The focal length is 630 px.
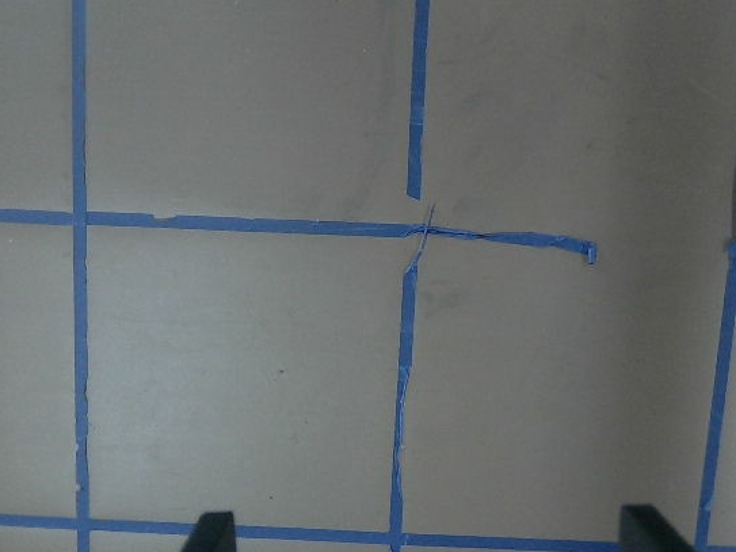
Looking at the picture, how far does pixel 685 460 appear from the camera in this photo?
471 mm

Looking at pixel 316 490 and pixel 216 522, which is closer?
pixel 216 522

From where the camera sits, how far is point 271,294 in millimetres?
467

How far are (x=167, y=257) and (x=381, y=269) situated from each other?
15.8 centimetres

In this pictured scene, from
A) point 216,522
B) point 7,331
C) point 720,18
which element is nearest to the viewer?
point 216,522

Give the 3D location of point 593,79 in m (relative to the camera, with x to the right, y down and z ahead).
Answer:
(0.159, -0.139, 0.446)

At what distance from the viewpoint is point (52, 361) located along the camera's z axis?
47.5 cm

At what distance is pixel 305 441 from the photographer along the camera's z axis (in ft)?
1.563

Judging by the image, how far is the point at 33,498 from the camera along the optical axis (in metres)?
0.485

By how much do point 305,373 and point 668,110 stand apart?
0.323 meters

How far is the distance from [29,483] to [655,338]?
490mm

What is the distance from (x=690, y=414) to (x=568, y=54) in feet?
0.917

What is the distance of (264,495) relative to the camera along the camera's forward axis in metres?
0.481

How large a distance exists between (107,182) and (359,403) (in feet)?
0.807

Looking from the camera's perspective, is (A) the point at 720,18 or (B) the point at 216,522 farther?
(A) the point at 720,18

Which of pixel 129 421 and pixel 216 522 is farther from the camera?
pixel 129 421

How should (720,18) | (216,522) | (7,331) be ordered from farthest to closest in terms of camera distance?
(7,331) → (720,18) → (216,522)

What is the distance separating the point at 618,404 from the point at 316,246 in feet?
0.838

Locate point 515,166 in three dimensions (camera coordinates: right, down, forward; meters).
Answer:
(0.106, -0.079, 0.453)

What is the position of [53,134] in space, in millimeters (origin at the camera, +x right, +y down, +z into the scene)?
(-227, -102, 459)

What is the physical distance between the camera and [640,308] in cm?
46.1

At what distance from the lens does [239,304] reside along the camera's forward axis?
46.8 centimetres

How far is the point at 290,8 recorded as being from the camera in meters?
0.447
